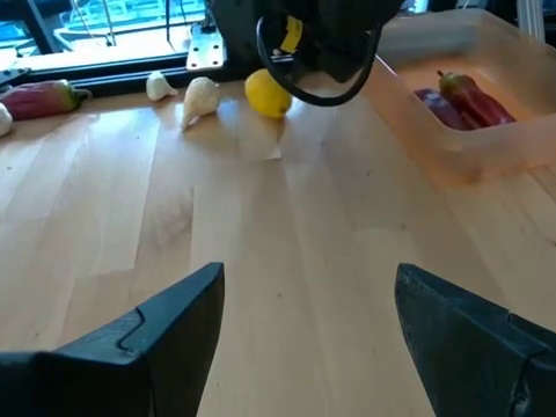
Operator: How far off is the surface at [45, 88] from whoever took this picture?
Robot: About 48.5 centimetres.
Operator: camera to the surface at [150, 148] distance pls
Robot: Approximately 43.0 centimetres.
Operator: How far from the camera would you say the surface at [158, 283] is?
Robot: Roughly 30.0 centimetres from the viewpoint.
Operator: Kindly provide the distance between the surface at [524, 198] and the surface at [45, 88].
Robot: About 56.5 centimetres apart.
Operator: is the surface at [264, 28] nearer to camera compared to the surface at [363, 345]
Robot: No.
